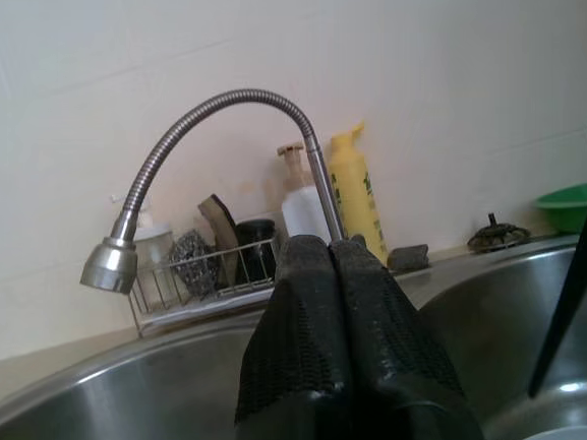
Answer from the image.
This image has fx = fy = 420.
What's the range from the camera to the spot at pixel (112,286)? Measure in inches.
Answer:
around 12.4 in
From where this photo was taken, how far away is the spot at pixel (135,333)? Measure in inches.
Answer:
around 21.4 in
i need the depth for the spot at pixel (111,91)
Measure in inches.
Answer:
around 21.6 in
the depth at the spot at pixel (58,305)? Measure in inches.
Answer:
around 22.7 in
